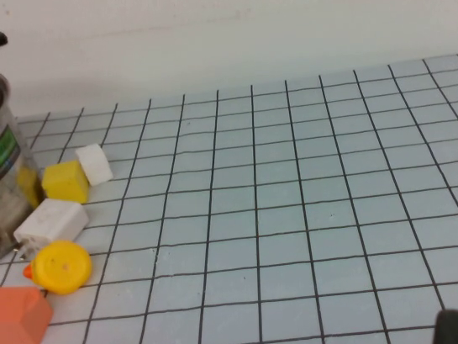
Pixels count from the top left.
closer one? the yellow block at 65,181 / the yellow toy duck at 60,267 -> the yellow toy duck
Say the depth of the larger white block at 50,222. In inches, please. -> Somewhere near 19.6 inches.
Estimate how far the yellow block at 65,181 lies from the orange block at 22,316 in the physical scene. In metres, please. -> It comes to 0.178 metres.
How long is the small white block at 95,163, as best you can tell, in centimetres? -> Best guess, 4.3 centimetres.
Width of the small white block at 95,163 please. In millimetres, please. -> 28 millimetres wide.
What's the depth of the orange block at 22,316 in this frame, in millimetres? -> 403 millimetres.
